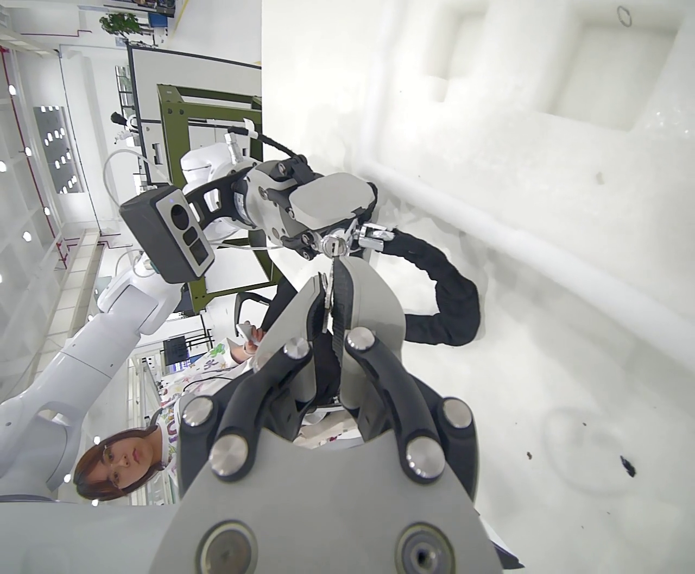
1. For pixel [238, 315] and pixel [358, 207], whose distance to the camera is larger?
pixel [238, 315]
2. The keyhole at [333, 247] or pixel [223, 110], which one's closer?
keyhole at [333, 247]
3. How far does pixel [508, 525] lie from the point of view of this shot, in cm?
23.8
